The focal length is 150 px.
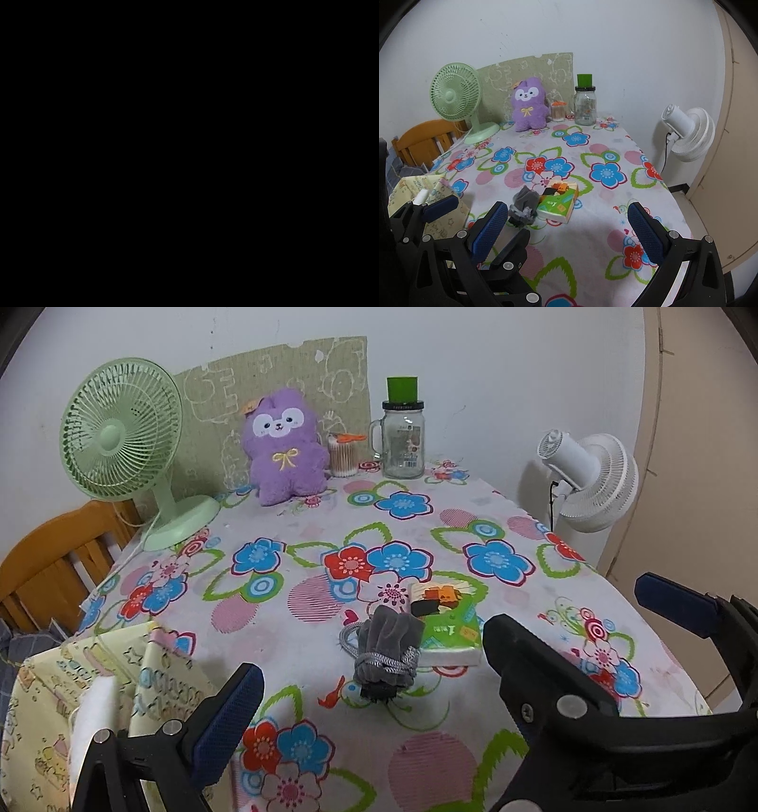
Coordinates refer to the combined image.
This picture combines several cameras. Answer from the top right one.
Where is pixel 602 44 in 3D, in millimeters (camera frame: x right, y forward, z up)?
(143, 439, 483)

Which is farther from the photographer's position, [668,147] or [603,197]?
[668,147]

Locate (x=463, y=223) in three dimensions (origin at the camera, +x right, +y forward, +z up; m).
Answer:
(-0.194, 0.204, -0.115)

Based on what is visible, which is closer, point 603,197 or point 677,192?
point 603,197

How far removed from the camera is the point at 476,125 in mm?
498

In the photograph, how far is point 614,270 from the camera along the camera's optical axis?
14.7cm

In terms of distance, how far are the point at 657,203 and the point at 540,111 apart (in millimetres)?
455

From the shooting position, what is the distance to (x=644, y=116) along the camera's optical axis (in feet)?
2.089

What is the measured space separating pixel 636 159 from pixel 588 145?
0.136m

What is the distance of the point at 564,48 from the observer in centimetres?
45.3

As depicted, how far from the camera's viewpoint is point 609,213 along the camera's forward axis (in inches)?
8.84

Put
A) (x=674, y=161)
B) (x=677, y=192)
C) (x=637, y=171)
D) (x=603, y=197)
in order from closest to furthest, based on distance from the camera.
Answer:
(x=603, y=197), (x=637, y=171), (x=674, y=161), (x=677, y=192)

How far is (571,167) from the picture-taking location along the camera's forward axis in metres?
0.329

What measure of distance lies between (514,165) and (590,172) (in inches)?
7.27

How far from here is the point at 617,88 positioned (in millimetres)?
558

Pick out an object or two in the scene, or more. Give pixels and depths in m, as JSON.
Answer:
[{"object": "green tissue pack", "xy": [559, 203], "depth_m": 0.219}, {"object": "grey drawstring pouch", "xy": [523, 208], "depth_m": 0.198}, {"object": "flowered tablecloth", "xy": [592, 236], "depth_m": 0.195}]

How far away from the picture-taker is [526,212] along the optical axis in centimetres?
19.5

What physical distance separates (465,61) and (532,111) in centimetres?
44.1
